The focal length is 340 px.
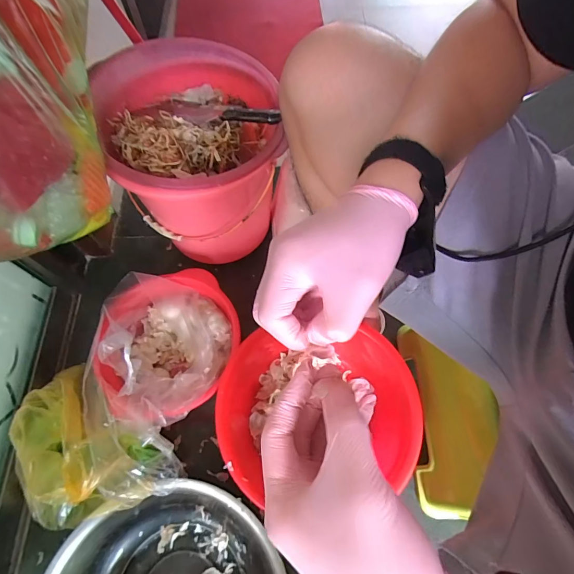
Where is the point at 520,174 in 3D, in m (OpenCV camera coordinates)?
(0.233, -0.113, 0.345)

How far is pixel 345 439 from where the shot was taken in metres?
0.179

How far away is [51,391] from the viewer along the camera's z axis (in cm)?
61.4

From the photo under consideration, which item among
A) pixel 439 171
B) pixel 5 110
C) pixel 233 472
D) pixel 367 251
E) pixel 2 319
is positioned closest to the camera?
pixel 367 251

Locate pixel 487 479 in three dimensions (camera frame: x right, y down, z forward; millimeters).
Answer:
(219, 211, 377)

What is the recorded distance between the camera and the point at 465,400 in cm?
69.5

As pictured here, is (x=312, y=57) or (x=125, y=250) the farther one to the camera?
(x=125, y=250)

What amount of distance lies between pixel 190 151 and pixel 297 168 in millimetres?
225

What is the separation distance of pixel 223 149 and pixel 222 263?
0.306 meters

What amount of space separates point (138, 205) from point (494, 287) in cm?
64.7

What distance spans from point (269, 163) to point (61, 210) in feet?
1.037

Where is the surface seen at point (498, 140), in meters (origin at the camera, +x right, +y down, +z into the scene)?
(0.204, -0.142, 0.332)

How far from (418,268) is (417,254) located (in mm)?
15

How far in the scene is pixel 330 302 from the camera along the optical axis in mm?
204

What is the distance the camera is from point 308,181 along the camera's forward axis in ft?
1.494

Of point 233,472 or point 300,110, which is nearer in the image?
point 300,110

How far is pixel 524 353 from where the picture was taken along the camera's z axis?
0.343 meters

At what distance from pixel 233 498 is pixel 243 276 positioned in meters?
0.481

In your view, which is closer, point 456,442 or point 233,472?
point 233,472

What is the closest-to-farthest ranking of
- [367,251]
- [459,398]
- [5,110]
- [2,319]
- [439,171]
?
1. [367,251]
2. [439,171]
3. [5,110]
4. [2,319]
5. [459,398]

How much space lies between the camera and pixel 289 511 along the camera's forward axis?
6.97 inches

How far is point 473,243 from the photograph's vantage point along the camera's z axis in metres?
0.367

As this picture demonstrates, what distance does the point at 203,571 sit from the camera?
0.591 meters
